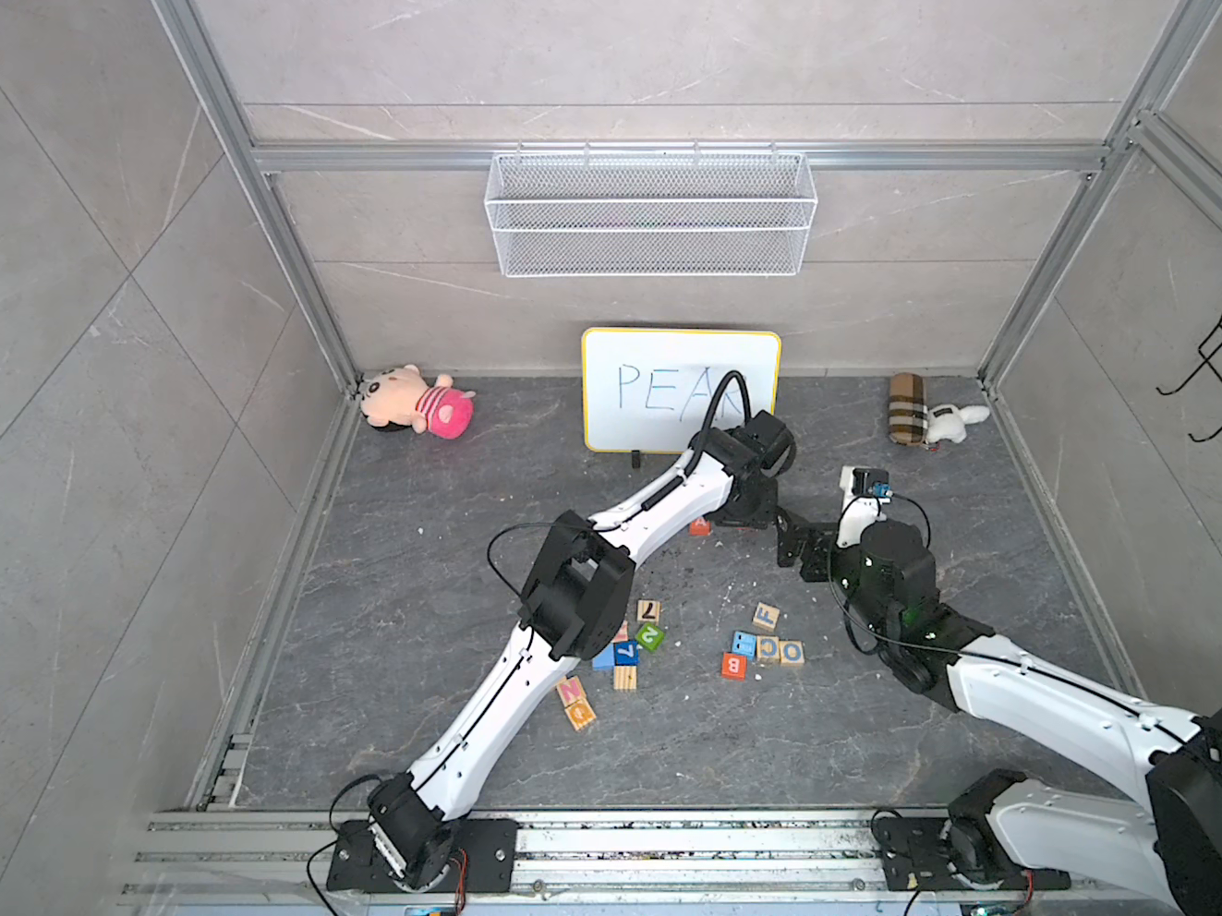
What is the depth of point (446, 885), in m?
0.731
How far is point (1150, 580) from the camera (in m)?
0.925
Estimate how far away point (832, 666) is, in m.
0.893
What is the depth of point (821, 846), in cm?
76.4
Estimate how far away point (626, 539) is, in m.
0.660
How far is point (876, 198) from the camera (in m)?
1.003
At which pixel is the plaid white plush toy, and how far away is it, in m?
(912, 422), 1.119 m
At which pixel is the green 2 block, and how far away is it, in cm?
(649, 636), 90.6 cm
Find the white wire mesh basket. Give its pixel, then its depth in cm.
(540, 225), 95.5 cm
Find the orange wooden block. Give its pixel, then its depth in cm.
(580, 714), 84.2 cm
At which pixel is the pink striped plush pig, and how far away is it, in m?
(399, 395), 1.109 m
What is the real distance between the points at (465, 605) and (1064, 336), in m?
1.021
